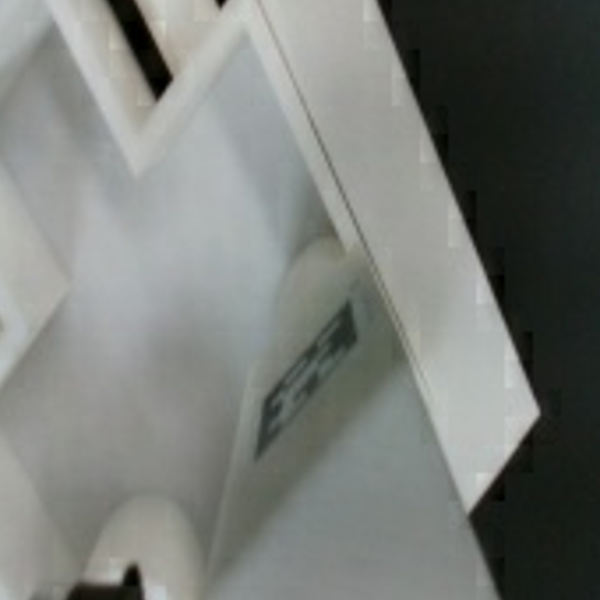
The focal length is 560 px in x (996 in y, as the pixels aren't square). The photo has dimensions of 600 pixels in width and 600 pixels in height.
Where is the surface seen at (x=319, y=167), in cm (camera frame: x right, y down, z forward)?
(0.5, -1.7, 13.0)

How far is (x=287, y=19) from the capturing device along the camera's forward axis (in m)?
0.12

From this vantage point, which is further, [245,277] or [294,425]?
[245,277]

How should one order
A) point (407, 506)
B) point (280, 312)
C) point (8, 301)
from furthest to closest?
point (280, 312) > point (8, 301) > point (407, 506)

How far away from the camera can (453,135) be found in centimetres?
15.8

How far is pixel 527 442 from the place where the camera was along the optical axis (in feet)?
0.56

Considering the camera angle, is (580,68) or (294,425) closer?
(294,425)

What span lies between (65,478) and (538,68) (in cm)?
15.1

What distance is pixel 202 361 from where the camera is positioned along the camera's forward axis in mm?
163

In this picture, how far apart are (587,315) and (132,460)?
0.456 ft

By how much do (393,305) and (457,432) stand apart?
25mm

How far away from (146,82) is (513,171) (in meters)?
0.10

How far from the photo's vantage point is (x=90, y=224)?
0.517ft

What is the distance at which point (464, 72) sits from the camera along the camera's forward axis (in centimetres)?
15.6

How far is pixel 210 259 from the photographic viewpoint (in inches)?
6.27

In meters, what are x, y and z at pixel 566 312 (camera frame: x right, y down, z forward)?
(0.081, 0.002, 0.166)

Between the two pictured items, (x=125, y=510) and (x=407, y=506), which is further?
(x=125, y=510)

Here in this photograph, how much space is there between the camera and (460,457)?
0.14 meters

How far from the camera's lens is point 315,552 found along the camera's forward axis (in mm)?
69

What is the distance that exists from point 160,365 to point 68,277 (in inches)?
1.09

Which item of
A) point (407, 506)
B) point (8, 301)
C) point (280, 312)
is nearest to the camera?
point (407, 506)

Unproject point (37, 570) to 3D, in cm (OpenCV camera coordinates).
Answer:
(-7.0, 4.1, 15.4)
